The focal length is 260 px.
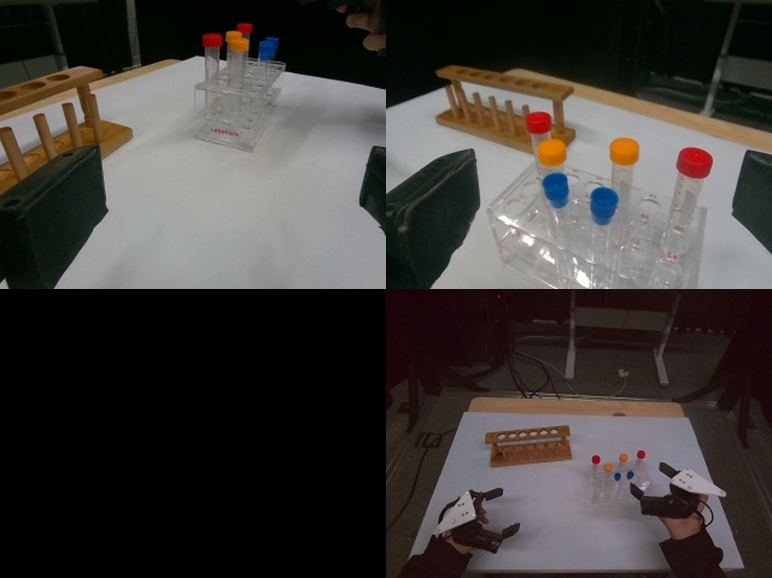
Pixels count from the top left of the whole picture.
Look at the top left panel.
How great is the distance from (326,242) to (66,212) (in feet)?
0.662

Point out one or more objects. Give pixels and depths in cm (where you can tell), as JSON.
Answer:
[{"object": "clear rack", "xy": [239, 113]}, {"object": "wooden rack", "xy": [45, 138], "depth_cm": 24.1}]

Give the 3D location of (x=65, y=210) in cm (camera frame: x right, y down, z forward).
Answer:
(-3.3, 1.7, 6.9)

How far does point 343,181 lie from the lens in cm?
26.6

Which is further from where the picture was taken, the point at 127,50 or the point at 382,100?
the point at 127,50

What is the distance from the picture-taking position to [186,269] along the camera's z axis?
0.609 feet

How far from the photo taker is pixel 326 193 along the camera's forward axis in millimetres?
251

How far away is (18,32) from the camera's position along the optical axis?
1547 mm

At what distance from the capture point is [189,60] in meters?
0.687

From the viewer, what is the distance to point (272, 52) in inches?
12.09

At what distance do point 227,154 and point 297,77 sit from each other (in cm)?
36.0

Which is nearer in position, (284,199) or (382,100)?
(284,199)

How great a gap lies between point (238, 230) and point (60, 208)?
0.567 feet

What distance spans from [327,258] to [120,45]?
266.5 centimetres

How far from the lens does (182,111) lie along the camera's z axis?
418mm

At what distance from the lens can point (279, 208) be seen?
0.769 ft

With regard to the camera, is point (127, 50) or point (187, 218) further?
point (127, 50)

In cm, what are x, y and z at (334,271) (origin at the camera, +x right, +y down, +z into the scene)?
(10.2, 9.1, 18.1)
